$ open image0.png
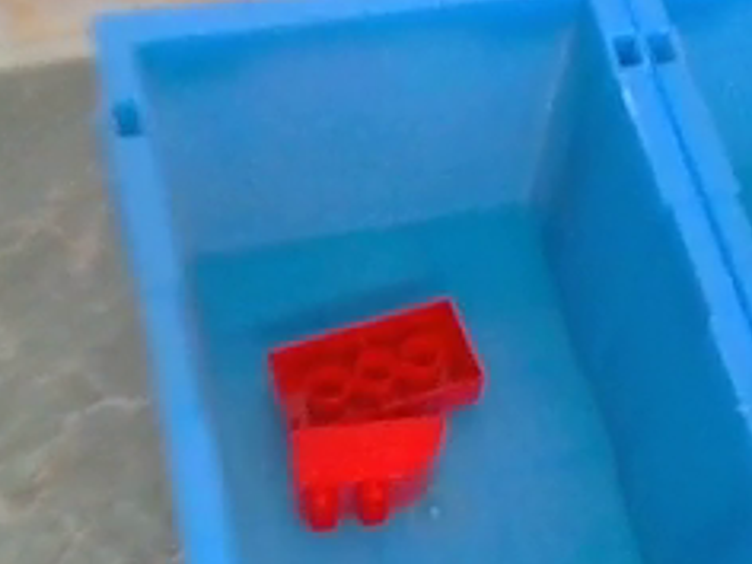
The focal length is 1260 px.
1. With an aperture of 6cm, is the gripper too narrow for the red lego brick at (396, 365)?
no
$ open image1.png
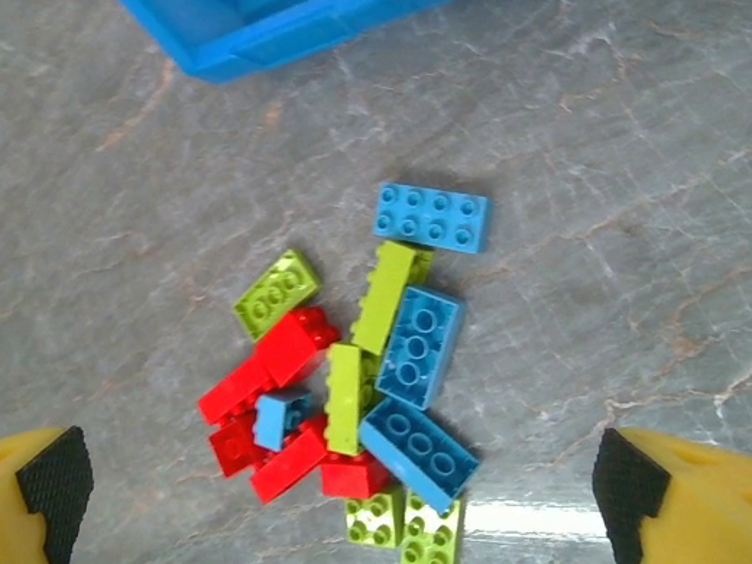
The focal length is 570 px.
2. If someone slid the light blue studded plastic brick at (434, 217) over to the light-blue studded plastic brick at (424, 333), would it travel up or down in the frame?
down
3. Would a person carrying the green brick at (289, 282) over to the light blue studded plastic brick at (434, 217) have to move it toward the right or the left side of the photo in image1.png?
right
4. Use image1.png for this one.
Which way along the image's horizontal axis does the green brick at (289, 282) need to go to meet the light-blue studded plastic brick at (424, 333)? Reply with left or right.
right
